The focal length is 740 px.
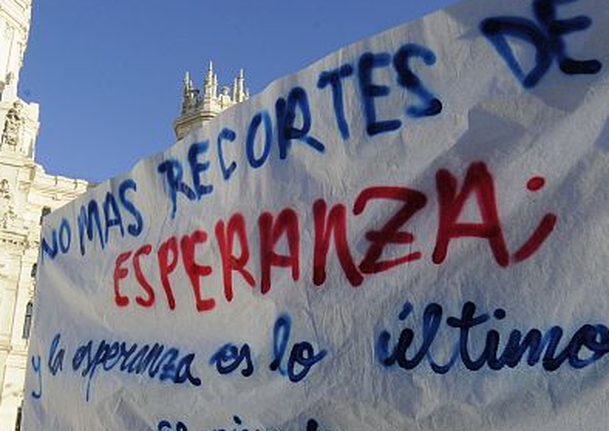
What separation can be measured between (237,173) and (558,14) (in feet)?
4.23

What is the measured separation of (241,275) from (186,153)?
0.68 m

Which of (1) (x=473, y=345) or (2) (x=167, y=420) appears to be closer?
(1) (x=473, y=345)

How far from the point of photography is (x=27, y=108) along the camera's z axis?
46.9 m

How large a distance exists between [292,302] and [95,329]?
52.1 inches

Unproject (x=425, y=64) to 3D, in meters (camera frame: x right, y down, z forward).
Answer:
(0.38, -0.47, 2.36)

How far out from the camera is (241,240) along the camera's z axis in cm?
278

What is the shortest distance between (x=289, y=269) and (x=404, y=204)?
0.49 m

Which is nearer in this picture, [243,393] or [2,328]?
[243,393]

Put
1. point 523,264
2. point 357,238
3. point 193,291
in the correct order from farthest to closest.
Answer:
point 193,291 > point 357,238 > point 523,264

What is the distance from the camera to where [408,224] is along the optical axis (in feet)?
7.48

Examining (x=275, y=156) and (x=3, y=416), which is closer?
(x=275, y=156)

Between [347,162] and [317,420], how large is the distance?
848 mm

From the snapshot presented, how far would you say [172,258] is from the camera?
3.08 metres

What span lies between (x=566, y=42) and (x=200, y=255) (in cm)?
156

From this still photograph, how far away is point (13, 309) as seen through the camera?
38.1m

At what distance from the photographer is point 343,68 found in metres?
2.55

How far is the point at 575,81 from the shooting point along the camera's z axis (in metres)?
2.04

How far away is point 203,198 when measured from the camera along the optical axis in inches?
119

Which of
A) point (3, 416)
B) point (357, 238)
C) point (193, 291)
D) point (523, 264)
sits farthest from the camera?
point (3, 416)

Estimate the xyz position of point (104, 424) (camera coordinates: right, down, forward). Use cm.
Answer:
(-85, 89, 308)

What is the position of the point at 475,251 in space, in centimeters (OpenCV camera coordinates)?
(48, 10, 209)

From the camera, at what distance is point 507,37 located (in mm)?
2184
